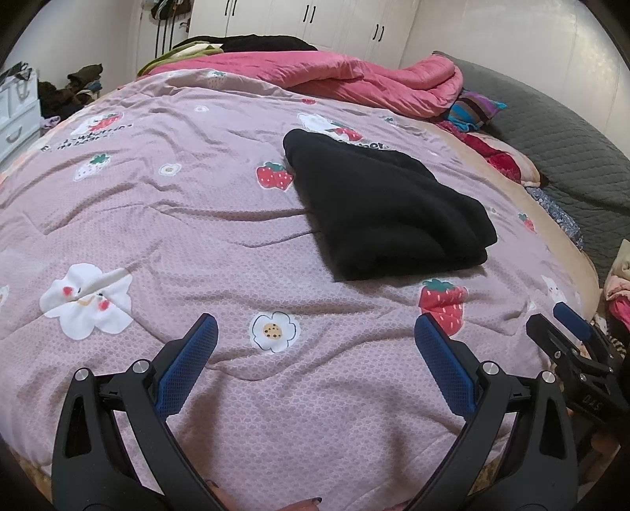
Prompt: camera-to-pink strawberry-print quilt at (197, 204) minus camera-to-black garment at (388, 210) (centimetres)? Roughly is fine. Just the number.
Response: 4

Prompt: Which object lies further away from the lens, the spot at pixel (195, 432) or the spot at pixel (467, 87)?
Response: spot at pixel (467, 87)

Prompt: Camera-to-spot at pixel (224, 188) range (centimetres)? Roughly is fine. Just the number.
Response: 26

